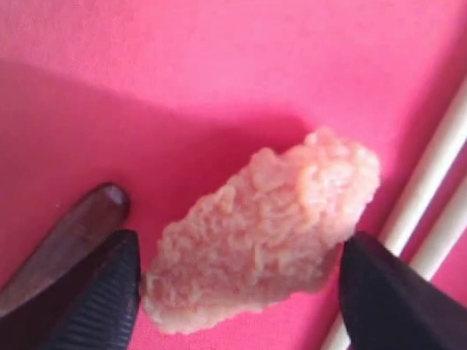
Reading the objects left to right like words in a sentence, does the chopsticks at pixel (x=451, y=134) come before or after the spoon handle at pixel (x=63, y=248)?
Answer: After.
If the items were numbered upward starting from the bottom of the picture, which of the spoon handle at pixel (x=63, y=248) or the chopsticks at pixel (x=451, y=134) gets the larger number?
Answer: The chopsticks.
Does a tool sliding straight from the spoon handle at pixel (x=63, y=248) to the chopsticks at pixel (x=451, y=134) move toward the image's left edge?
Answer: No.
